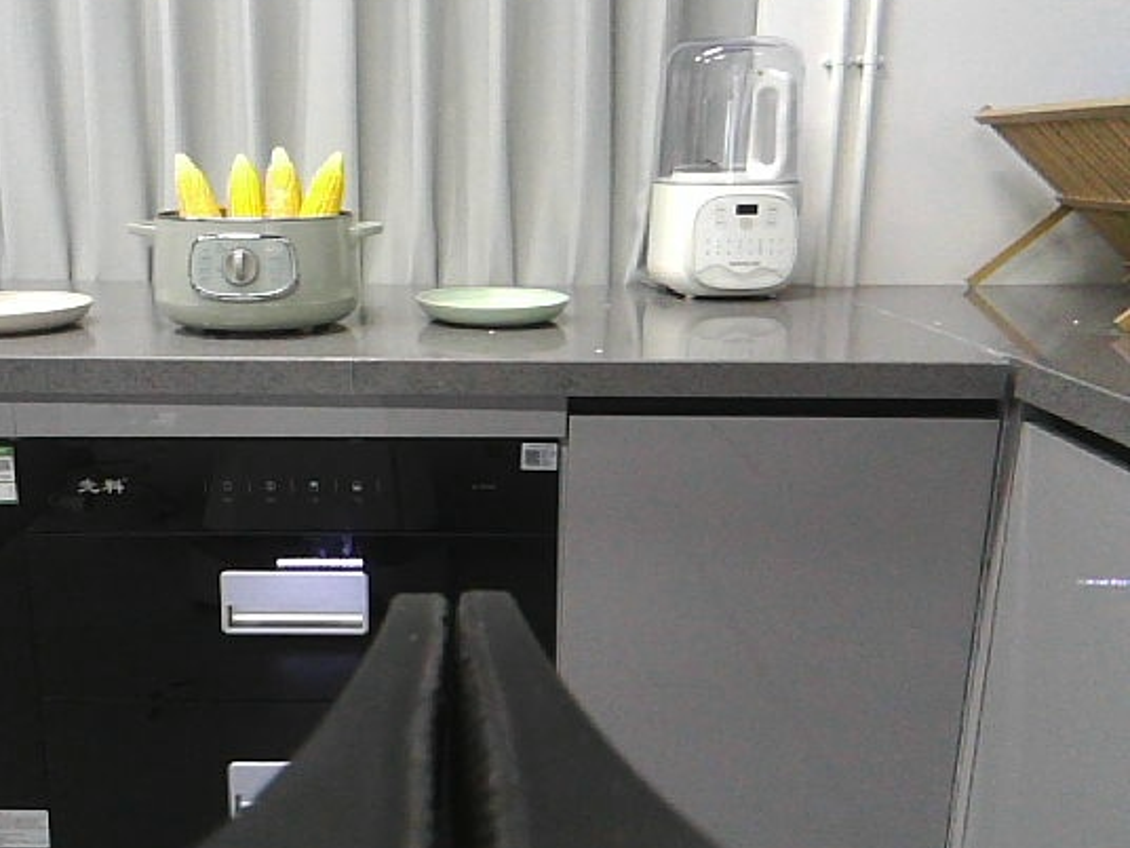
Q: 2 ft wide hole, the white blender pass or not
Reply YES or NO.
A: YES
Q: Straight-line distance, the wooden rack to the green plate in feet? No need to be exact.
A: About 3 ft
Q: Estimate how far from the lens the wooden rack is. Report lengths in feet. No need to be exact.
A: About 5 ft
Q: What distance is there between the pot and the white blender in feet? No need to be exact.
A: About 2 ft
